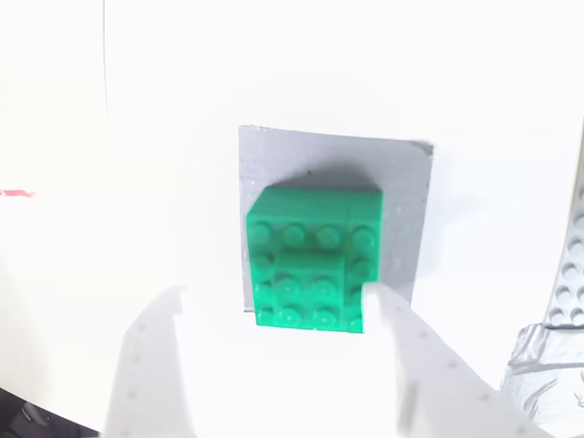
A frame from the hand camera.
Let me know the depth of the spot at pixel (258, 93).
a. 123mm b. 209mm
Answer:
a.
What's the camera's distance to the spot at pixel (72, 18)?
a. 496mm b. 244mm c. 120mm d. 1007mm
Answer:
c.
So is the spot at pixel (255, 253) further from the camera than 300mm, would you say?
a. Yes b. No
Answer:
b.
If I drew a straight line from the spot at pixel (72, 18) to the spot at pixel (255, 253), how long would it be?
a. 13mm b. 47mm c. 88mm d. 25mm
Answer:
c.
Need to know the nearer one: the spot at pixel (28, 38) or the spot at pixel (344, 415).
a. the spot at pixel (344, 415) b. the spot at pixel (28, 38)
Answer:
b.
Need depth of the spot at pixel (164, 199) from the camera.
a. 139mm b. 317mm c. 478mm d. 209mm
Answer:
a.
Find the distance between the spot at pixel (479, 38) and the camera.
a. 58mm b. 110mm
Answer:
b.
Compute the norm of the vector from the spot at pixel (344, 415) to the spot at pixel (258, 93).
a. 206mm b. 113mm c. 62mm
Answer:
b.
